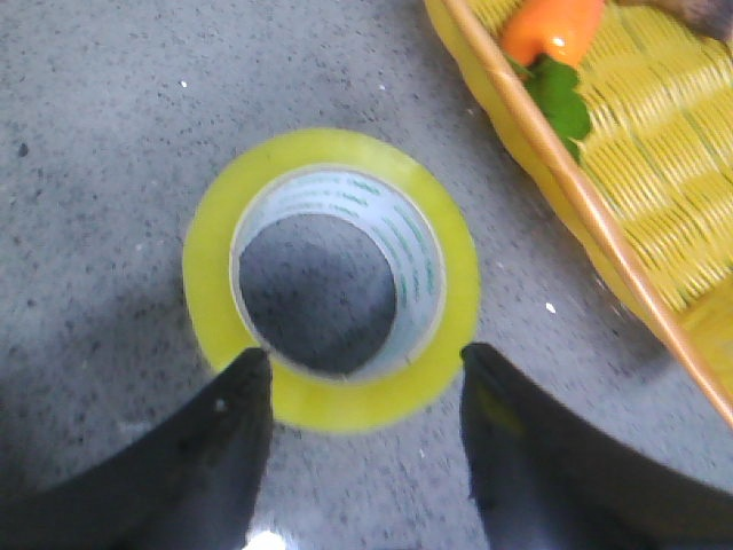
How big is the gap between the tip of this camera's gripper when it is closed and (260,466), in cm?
2.6

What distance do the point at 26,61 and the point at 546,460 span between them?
0.253 metres

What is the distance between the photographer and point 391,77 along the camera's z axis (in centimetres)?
28.6

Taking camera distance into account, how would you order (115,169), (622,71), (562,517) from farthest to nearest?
1. (622,71)
2. (115,169)
3. (562,517)

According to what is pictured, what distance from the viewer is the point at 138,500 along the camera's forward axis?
0.061 m

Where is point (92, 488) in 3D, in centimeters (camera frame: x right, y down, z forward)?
(-3.0, 2.6, 6.3)

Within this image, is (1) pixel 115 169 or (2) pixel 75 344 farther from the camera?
(1) pixel 115 169

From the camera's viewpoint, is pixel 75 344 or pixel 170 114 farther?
pixel 170 114

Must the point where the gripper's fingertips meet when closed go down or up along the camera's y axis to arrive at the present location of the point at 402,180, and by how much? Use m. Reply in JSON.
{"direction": "up", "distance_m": 0.061}

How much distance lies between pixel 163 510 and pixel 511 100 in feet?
0.695

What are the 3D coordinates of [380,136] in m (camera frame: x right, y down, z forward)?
(0.007, -0.056, 0.276)

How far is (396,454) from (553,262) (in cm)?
12.3

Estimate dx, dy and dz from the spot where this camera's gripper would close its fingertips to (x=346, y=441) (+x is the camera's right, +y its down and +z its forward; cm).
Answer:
(-0.8, 4.6, 11.9)

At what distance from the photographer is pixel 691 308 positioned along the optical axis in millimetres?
293

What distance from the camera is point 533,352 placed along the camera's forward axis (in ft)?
0.884

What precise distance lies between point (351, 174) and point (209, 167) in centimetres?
7.0

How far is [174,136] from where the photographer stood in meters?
0.247

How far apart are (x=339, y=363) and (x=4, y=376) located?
0.410 ft

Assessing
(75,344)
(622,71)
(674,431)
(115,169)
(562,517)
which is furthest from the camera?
(622,71)

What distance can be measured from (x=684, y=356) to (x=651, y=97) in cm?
15.9

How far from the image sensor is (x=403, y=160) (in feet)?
0.727

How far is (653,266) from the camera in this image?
0.959 feet

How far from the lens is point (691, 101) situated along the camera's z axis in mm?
327

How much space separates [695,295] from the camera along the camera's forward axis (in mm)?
297

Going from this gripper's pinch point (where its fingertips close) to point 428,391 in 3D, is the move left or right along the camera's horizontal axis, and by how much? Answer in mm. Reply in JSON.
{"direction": "right", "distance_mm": 22}

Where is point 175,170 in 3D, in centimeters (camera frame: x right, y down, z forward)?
(-8.2, -3.5, 24.3)

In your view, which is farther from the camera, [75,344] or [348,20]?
[348,20]
